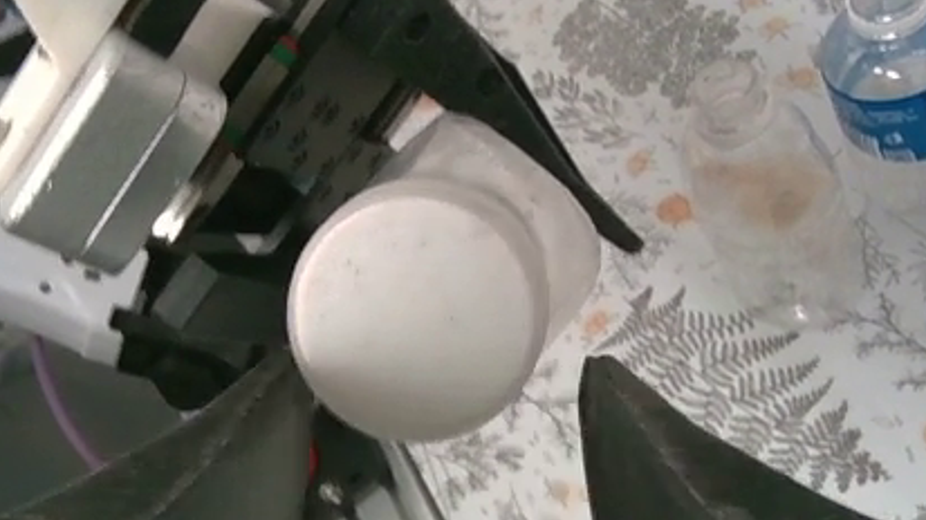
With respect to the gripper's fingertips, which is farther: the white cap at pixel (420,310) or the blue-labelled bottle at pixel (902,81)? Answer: The blue-labelled bottle.
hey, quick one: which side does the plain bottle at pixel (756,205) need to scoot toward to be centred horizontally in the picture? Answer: Left.
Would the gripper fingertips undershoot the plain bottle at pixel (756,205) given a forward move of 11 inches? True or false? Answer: False.
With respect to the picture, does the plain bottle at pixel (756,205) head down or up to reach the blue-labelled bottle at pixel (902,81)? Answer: Up.
